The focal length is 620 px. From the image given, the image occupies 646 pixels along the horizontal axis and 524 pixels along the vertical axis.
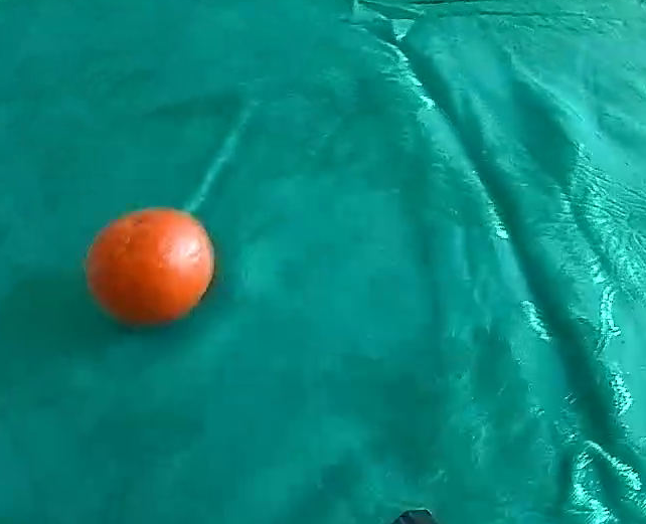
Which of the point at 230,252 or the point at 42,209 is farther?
the point at 42,209

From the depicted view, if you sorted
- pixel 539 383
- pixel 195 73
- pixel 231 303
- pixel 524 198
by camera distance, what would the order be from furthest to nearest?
pixel 195 73, pixel 524 198, pixel 231 303, pixel 539 383

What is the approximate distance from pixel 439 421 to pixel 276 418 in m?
0.039

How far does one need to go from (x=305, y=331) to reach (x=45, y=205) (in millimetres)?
113

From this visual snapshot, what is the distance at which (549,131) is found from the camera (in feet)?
0.754

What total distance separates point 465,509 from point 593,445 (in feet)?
0.121

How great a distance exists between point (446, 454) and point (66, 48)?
0.982ft

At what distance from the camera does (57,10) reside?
0.373 metres

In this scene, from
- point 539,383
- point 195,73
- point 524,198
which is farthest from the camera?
point 195,73

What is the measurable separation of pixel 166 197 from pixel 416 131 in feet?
0.313

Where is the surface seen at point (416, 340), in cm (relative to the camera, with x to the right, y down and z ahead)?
(2.4, 2.0, 15.9)

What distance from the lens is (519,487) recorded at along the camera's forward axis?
0.422 feet

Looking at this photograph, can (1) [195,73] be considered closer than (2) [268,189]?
No

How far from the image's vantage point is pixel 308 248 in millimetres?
185

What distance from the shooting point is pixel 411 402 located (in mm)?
146

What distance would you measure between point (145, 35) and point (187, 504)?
0.884 feet

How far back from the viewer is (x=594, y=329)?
0.525ft

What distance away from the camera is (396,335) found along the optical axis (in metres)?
0.161

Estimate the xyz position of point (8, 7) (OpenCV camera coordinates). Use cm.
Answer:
(-22.3, -20.3, 40.0)

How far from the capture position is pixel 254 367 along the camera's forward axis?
15.4 centimetres

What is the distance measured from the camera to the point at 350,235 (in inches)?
7.42

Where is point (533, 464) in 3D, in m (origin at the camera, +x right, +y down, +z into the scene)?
(0.050, 0.044, 0.133)
